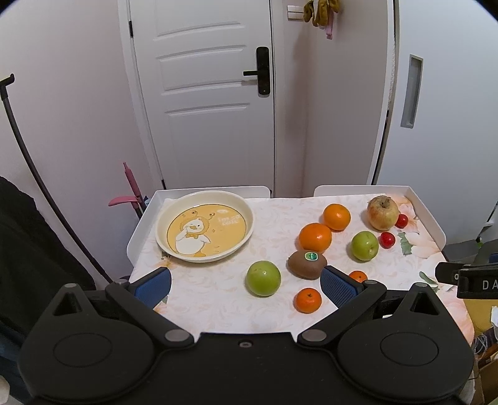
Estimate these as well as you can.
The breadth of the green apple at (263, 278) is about 6 cm.
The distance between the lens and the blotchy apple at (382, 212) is 41 cm.
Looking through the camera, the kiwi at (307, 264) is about 36 cm away.
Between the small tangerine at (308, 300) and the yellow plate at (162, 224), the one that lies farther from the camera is the yellow plate.
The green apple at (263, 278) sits 34 cm from the camera.
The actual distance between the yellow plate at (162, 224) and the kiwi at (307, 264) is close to 30 cm.
